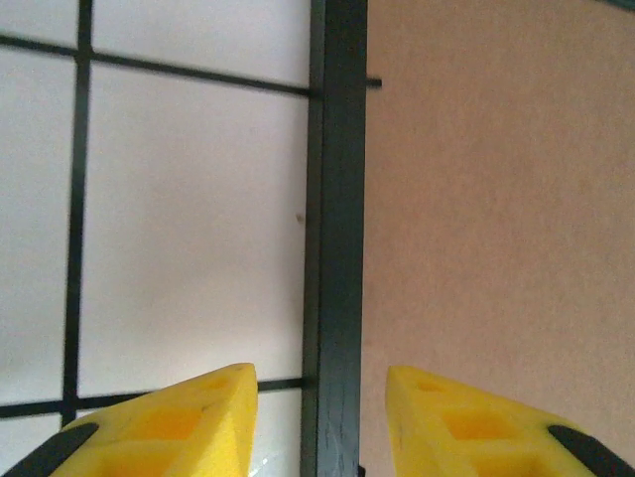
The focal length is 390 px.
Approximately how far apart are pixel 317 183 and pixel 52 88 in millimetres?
82

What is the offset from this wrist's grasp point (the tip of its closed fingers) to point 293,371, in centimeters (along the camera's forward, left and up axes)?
(3.9, 0.9, -1.0)

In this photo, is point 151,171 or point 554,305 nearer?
point 151,171

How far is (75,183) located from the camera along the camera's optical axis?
11.1cm

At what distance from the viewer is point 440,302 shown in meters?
0.15

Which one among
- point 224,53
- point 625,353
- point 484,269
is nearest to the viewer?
point 224,53

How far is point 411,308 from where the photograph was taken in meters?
0.15

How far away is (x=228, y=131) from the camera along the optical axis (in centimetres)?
12.7

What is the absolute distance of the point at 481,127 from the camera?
0.16 meters

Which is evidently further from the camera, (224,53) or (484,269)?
(484,269)

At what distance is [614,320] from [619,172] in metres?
0.07

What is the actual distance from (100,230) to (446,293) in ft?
0.40

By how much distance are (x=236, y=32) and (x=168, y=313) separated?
9.3 cm

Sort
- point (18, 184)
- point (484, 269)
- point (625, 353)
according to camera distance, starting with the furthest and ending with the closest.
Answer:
point (625, 353) > point (484, 269) > point (18, 184)

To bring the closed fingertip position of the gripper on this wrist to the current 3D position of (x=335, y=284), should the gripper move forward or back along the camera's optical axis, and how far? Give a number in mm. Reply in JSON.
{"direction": "forward", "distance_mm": 38}

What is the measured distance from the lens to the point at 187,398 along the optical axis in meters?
0.07

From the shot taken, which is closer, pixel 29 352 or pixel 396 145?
pixel 29 352

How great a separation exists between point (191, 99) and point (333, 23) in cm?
5.5

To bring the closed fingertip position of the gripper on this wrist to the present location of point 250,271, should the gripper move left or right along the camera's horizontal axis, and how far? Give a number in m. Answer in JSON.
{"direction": "left", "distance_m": 0.023}

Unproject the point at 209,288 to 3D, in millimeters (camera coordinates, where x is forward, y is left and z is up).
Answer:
(124, 33, -15)

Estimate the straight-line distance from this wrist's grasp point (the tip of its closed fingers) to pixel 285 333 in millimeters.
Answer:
40

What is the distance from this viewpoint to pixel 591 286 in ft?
0.60

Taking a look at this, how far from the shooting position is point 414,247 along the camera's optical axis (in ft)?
0.48

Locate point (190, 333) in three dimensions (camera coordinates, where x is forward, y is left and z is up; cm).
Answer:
(12.1, 3.9, -2.9)

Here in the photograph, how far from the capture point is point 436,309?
15.1cm

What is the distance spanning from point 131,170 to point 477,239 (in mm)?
129

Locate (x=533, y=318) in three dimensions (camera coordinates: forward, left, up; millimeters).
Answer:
(168, -94, -34)
